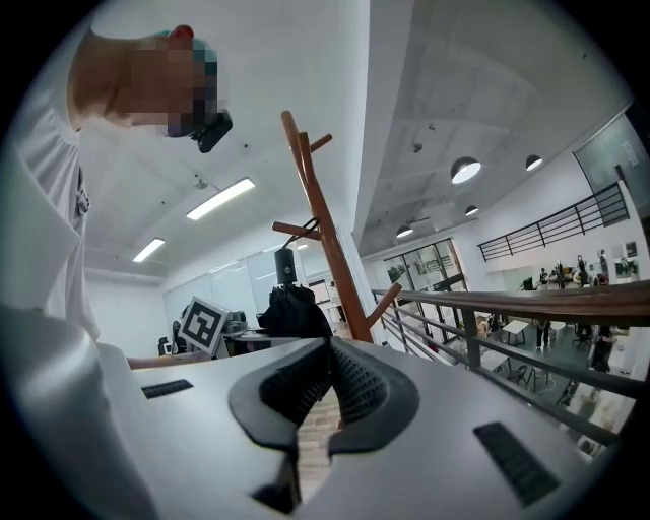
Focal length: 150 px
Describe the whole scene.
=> The camera looks out over a pale surface with a dark gripper in the middle, in a white indoor space with ceiling lights. A wooden coat stand with a black bag rises ahead, and a person in a white top leans in at the left with their face blurred out. On the right, a railing overlooks a lower floor with tables and other items.
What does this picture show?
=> It shows a gripper's wide-angle view of a bright indoor upper level, with a person on the left, a wooden coat stand in the middle and a railing on the right.
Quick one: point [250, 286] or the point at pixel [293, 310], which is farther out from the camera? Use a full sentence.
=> Of the point at pixel [293, 310] and point [250, 286], the more remote from the camera is point [250, 286].
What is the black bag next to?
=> The black bag is next to the wooden coat stand.
